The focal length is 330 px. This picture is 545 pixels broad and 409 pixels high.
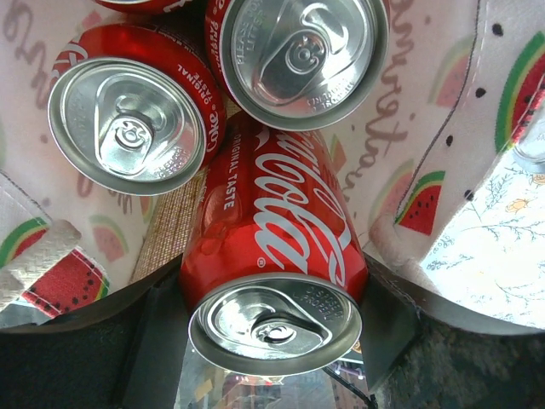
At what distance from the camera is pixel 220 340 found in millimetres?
106

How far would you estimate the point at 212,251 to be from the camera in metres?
0.10

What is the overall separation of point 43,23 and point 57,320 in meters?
0.12

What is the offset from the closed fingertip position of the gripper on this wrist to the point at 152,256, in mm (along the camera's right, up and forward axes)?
(-65, -7, 28)

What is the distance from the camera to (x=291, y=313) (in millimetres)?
100

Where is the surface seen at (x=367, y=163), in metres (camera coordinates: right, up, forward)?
(0.049, 0.024, 0.178)

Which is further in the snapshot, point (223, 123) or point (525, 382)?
point (223, 123)

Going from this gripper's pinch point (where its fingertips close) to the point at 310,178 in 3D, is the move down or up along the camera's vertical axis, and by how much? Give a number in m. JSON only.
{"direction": "up", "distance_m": 0.029}

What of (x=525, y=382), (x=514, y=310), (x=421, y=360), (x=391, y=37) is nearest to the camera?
(x=525, y=382)

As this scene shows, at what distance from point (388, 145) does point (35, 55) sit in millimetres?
156

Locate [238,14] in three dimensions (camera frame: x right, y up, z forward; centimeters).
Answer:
(-1.1, 5.7, 9.7)

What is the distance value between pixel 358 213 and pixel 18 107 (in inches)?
6.04

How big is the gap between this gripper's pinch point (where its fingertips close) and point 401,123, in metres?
0.08

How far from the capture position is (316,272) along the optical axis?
0.09 m

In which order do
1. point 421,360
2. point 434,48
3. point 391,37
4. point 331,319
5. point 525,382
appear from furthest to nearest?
1. point 391,37
2. point 434,48
3. point 331,319
4. point 421,360
5. point 525,382

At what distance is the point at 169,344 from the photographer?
0.10 metres

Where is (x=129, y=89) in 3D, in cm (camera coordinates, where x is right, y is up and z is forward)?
(-4.8, 3.9, 10.8)

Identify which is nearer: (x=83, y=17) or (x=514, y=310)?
(x=83, y=17)

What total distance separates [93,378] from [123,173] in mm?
83

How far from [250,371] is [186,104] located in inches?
3.67

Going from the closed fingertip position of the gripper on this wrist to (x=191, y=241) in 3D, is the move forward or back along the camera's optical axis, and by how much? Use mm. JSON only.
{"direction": "back", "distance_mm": 40}

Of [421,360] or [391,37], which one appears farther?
[391,37]

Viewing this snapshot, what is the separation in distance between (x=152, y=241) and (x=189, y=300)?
94mm

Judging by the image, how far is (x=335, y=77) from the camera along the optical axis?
112 mm

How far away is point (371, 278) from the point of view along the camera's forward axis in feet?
0.35

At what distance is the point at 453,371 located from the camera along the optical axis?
0.189 ft

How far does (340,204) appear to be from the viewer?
11.8cm
